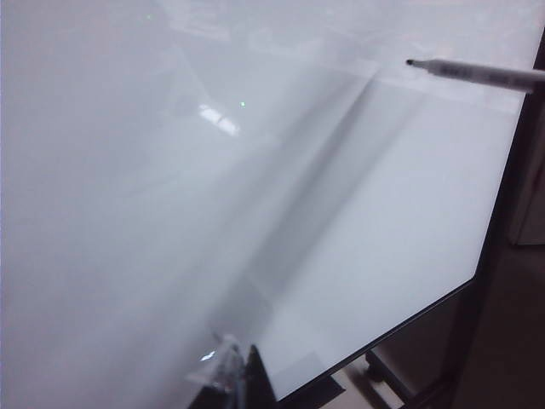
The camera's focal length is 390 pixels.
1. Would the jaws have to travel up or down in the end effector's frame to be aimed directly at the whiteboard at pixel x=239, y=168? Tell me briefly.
The gripper should go down.
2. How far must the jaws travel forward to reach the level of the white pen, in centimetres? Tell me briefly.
About 20.8 cm, forward only.
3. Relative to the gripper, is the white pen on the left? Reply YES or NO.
NO.
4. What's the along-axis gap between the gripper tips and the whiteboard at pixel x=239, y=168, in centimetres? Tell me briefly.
Still 23.4 cm.
